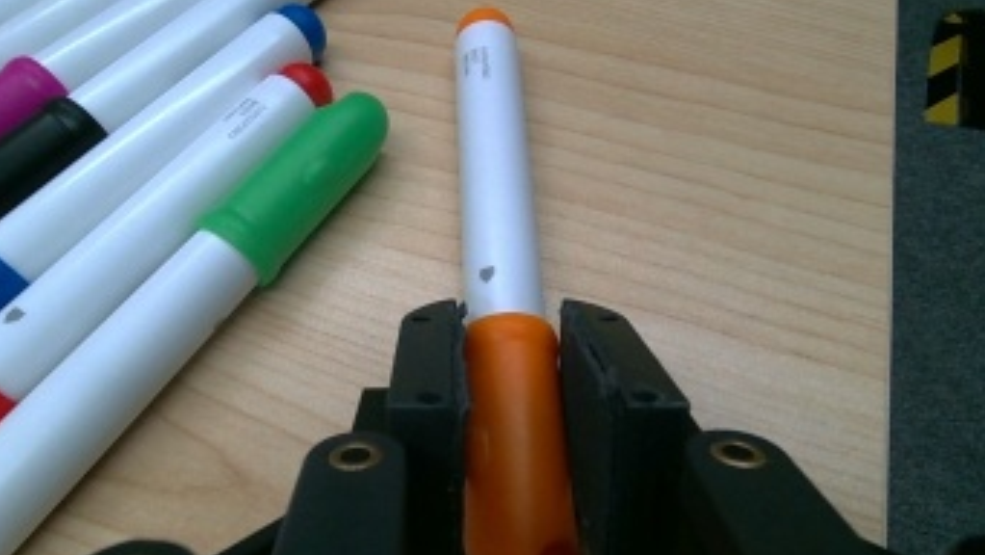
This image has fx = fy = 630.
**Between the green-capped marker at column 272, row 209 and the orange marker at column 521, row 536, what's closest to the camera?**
The nearer one is the orange marker.

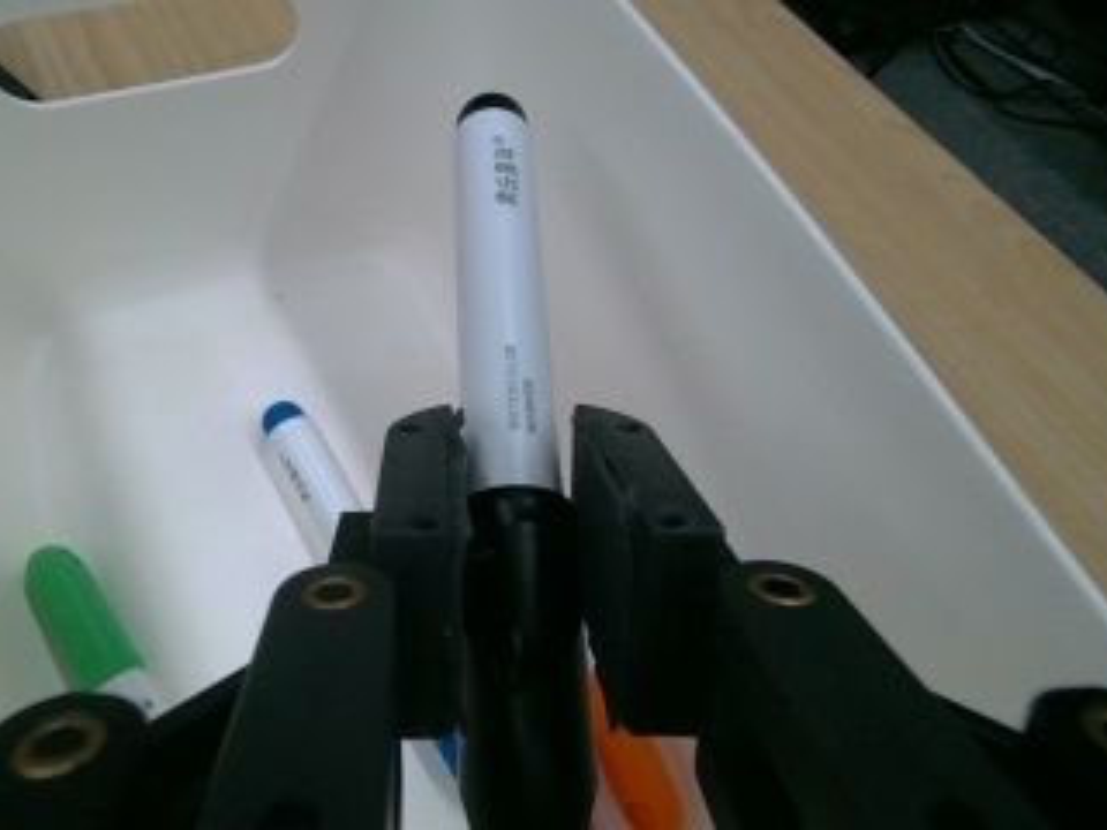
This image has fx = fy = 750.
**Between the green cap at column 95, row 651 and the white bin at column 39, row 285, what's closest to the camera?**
The nearer one is the green cap.

